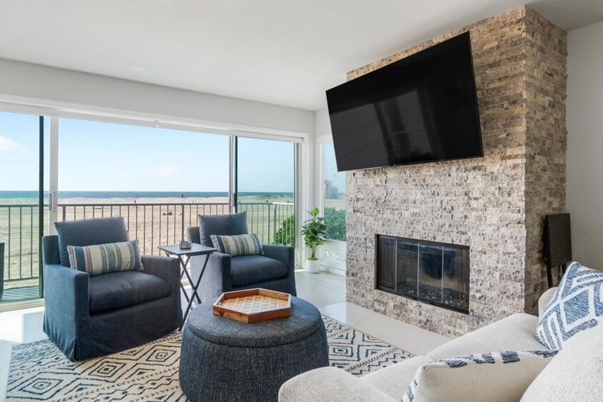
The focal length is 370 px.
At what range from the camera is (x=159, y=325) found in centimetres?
268

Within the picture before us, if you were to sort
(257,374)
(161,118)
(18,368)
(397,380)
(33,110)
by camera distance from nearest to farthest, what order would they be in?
(397,380) → (257,374) → (18,368) → (33,110) → (161,118)

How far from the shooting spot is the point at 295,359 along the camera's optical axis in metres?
1.81

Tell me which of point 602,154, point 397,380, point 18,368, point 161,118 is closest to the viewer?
point 397,380

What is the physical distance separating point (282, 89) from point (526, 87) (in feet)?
8.33

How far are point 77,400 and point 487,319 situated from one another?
8.86 feet

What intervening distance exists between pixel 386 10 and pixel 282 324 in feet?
7.11

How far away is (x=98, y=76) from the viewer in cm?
366

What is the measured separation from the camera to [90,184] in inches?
172

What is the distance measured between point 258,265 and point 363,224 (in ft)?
3.68

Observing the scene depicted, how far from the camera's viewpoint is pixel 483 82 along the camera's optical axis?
281cm

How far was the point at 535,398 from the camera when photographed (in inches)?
27.8

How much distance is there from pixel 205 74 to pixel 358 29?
1.69 meters

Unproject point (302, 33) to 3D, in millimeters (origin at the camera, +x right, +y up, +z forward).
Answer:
(-3, 1318, 2878)

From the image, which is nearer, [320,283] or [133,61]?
[133,61]

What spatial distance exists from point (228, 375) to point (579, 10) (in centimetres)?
325

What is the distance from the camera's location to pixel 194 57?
3.28m

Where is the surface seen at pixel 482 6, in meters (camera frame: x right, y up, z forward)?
(1.21, 1.32, 2.57)

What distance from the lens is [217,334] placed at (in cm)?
179

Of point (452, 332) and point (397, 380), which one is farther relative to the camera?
point (452, 332)

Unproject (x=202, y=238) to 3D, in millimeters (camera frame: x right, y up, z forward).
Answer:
(-1021, -384, 3692)

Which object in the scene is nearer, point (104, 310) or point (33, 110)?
point (104, 310)

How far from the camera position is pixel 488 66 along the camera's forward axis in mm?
2775
